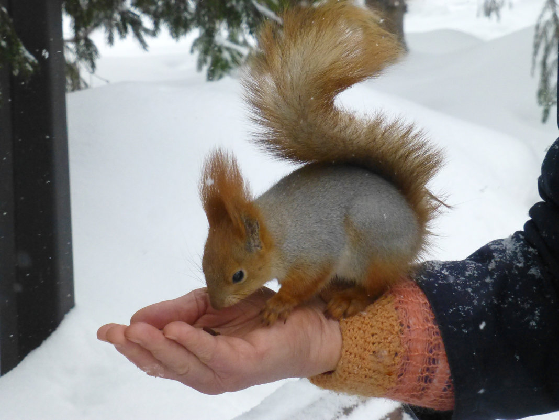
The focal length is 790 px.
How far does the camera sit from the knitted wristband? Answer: 51.8 cm
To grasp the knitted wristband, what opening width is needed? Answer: 7.7 cm
